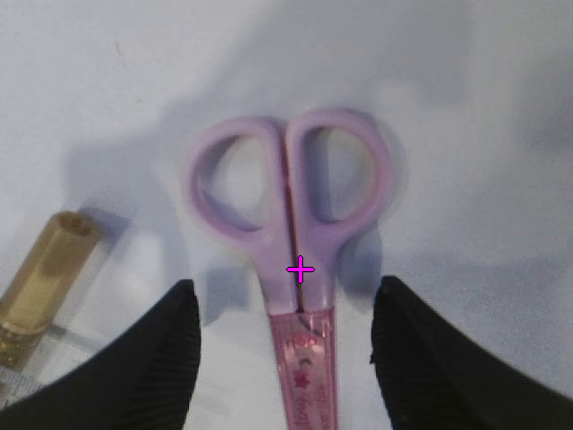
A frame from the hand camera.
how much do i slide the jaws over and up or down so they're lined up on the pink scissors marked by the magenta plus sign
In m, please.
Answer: Right: 0.004 m / up: 0.007 m.
